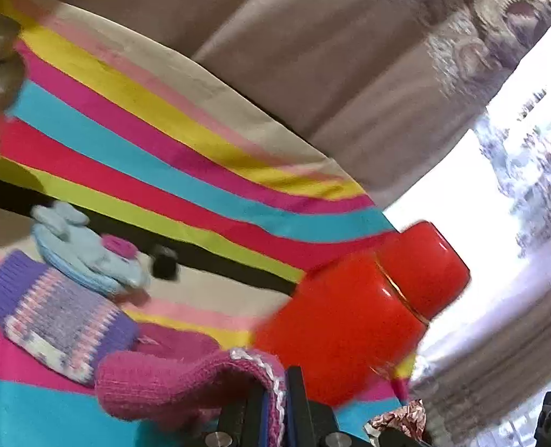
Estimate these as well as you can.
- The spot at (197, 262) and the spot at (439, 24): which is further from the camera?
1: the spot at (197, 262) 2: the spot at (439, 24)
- 2
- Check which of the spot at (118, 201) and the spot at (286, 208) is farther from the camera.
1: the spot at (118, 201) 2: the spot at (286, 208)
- 2
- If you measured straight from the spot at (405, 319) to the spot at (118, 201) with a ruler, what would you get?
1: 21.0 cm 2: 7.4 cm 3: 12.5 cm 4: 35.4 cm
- 4
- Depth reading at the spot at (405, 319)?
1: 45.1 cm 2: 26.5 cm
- 2
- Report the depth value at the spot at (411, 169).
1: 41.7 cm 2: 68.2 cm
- 2
